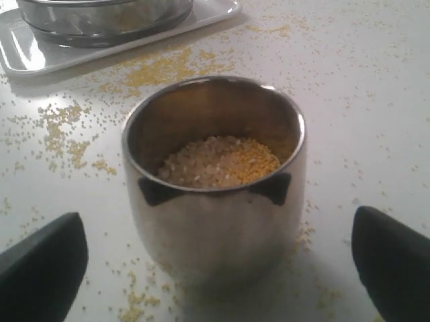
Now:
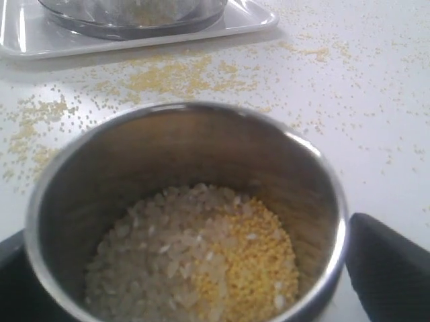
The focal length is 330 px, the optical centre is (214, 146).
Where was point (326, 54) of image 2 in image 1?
[288, 29]
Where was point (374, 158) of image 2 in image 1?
[336, 106]
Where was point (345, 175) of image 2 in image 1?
[316, 122]
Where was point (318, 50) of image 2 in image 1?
[280, 27]
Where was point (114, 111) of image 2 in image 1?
[121, 105]
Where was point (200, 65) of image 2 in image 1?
[183, 56]
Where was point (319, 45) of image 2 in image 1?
[280, 23]
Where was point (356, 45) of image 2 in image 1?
[312, 17]
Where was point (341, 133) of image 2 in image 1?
[308, 92]
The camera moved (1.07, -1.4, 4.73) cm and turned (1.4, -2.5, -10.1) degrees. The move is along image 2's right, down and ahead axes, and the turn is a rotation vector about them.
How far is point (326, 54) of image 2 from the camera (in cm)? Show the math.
In image 1: (288, 29)
Lens distortion: small
Without the rotation = (288, 29) rotated by (-1.4, 2.5, 10.1) degrees = (321, 53)
Shift in x = 321 - 326 = -5 px, too small to triangulate
Depth ≈ 31.4 cm
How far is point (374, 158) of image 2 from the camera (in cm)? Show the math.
In image 1: (336, 106)
Lens distortion: small
Without the rotation = (336, 106) rotated by (-1.4, 2.5, 10.1) degrees = (357, 137)
Shift in y = 137 - 158 = -21 px
Pixels from centre = 137 - 146 = -9 px
Depth = (focal length · move down - pixels from centre · move ahead) / shift = (330 · (-1.4) - (-9) · 4.73) / (-21) = (-462 - (-42.57)) / (-21) = -419.43 / (-21) = 20.0 cm
